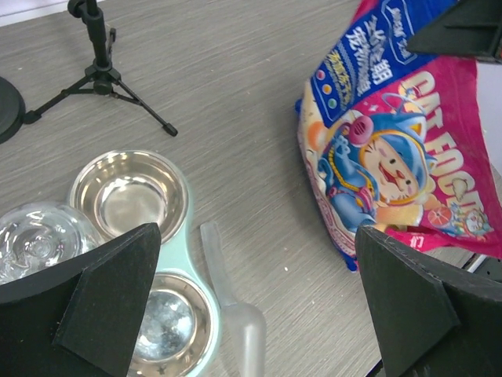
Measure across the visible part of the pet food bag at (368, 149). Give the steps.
True size ≈ 20.3 cm
Edge pixels: (306, 166), (479, 121)
Apparent size = sqrt((479 - 306)^2 + (166 - 121)^2) = 179 px
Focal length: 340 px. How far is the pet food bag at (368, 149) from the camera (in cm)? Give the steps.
Distance from the camera = focal length * true size / apparent size = 340 * 20.3 / 179 = 38.6 cm
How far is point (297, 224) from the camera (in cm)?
52.8
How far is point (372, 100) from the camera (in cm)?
35.9
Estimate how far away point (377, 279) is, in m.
0.121
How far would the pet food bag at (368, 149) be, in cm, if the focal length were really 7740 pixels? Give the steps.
Distance from the camera = focal length * true size / apparent size = 7740 * 20.3 / 179 = 877.8 cm
